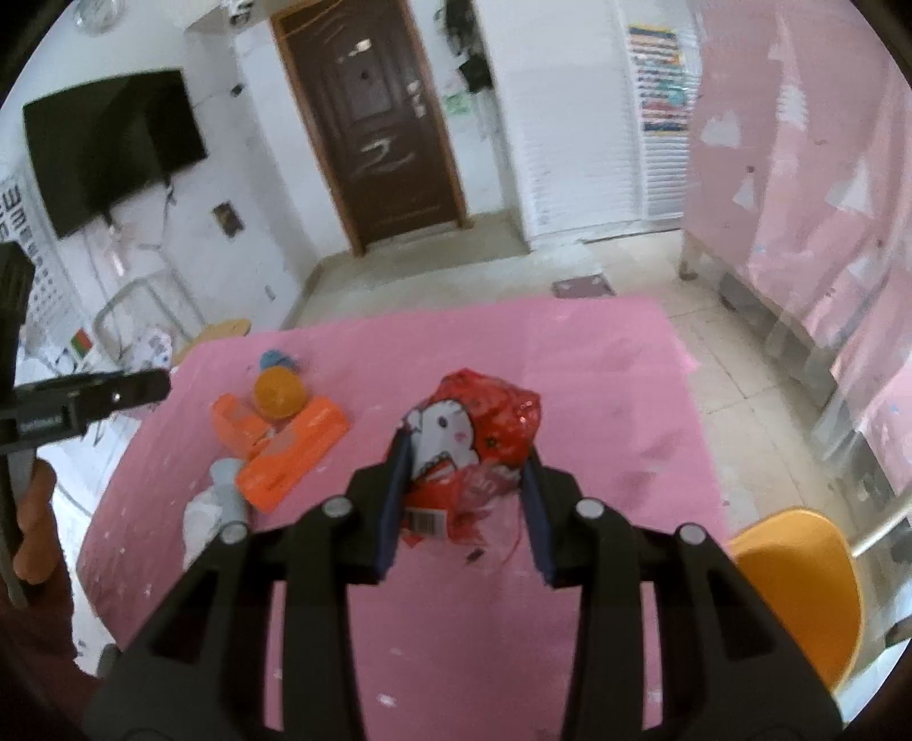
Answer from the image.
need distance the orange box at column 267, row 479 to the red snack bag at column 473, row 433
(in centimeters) The real-world distance between the orange box at column 267, row 479 and the red snack bag at column 473, row 433 is approximately 16.1cm.
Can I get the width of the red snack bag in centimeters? To grasp the red snack bag, the gripper must open about 3.5cm.
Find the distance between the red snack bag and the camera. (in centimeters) The red snack bag lies at roughly 10.7cm from the camera.
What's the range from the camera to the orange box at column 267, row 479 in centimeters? The orange box at column 267, row 479 has a depth from the camera of 19.0cm.
